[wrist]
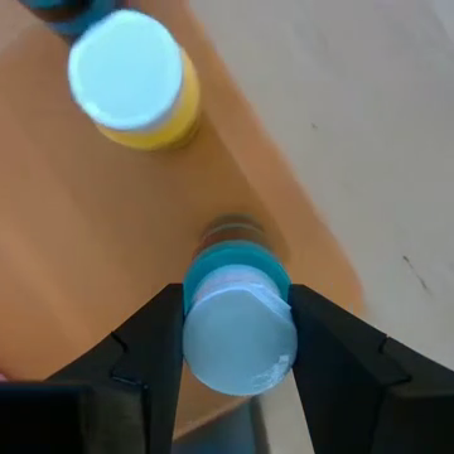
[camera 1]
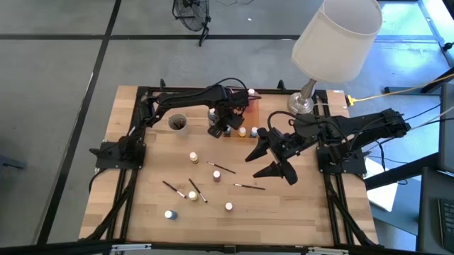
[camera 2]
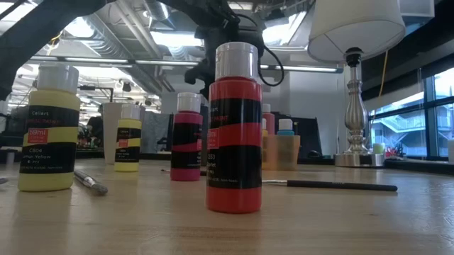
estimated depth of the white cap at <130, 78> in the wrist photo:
94mm.
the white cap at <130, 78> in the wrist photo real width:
26mm.
